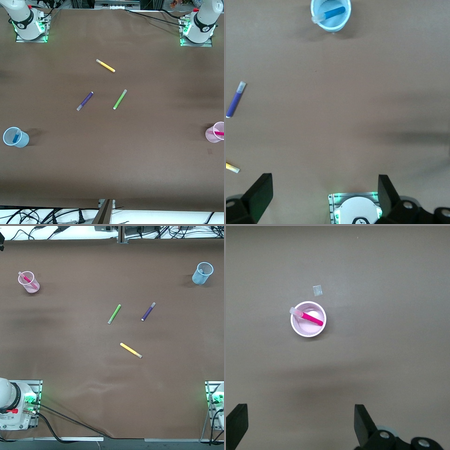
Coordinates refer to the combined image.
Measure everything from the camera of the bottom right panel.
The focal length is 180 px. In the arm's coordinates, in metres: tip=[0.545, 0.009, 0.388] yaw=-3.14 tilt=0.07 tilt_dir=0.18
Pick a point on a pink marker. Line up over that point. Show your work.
Pink marker: at (306, 317)
Going straight down, the gripper lands at: (318, 347)
Error right in the picture ~ -0.025 m
Error up in the picture ~ 0.090 m
Picture right, in the arm's axes = (cos(yaw), sin(yaw)) = (cos(-3.14), sin(-3.14)) = (-1.000, -0.002)
Picture up, in the arm's axes = (-sin(yaw), cos(yaw)) = (0.002, -1.000)
Move = error right * picture right + error up * picture up = -0.025 * (-1.000, -0.002) + 0.090 * (0.002, -1.000) = (0.025, -0.090) m
New position = tip + move = (0.545, 0.009) + (0.025, -0.090) = (0.570, -0.081) m
Distance to move = sqrt(0.025**2 + (-0.090)**2) = 0.093 m
Lined up to begin with (within 0.02 m)? 0.093 >= 0.02, so no
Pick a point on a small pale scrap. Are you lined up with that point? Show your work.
Small pale scrap: at (317, 290)
Going straight down, the gripper lands at: (318, 347)
Error right in the picture ~ 0.001 m
Error up in the picture ~ 0.169 m
Picture right, in the arm's axes = (cos(yaw), sin(yaw)) = (cos(-3.14), sin(-3.14)) = (-1.000, -0.002)
Picture up, in the arm's axes = (-sin(yaw), cos(yaw)) = (0.002, -1.000)
Move = error right * picture right + error up * picture up = 0.001 * (-1.000, -0.002) + 0.169 * (0.002, -1.000) = (-0.001, -0.169) m
New position = tip + move = (0.545, 0.009) + (-0.001, -0.169) = (0.544, -0.160) m
Distance to move = sqrt((-0.001)**2 + (-0.169)**2) = 0.169 m
Lined up (within 0.02 m)? 0.169 >= 0.02, so no
